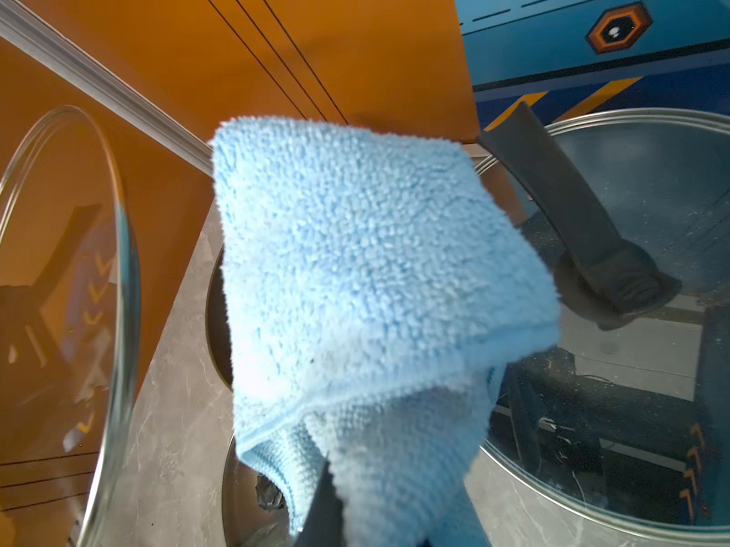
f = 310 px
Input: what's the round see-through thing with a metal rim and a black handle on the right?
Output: a glass pot lid
Input: I want the one farther from the camera, the spot at pixel (159, 139) or the spot at pixel (617, 320).
Output: The spot at pixel (159, 139)
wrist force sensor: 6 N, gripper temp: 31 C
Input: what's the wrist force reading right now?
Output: The wrist force sensor reads 6 N.
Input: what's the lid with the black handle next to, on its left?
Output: It's next to the folded cloth that's in front of the camera.
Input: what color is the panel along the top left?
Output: The panel is orange.
Input: How far from the camera would you say the spot at pixel (382, 172) is? Roughly is fine.
Output: 68 mm
Input: Depth reading at the spot at pixel (220, 142)? Roughly is fine.
Output: 82 mm
Input: In terms of depth, which comes first from the camera: the spot at pixel (369, 43) or the light-blue cloth at pixel (359, 285)?
Output: The light-blue cloth at pixel (359, 285)
